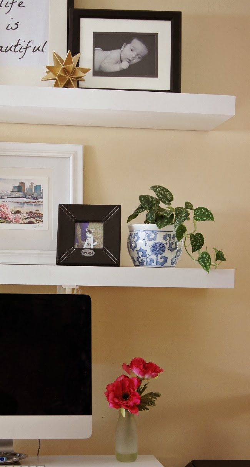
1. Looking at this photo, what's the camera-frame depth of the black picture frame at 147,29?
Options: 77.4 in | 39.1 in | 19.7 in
77.4 in
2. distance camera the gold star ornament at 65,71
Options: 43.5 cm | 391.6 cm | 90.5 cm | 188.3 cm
188.3 cm
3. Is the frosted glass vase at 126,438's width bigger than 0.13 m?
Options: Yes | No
No
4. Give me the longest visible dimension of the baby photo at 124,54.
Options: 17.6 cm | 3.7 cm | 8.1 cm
17.6 cm
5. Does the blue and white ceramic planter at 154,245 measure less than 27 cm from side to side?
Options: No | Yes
Yes
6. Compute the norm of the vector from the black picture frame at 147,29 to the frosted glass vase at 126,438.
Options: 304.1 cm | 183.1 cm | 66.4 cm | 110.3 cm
110.3 cm
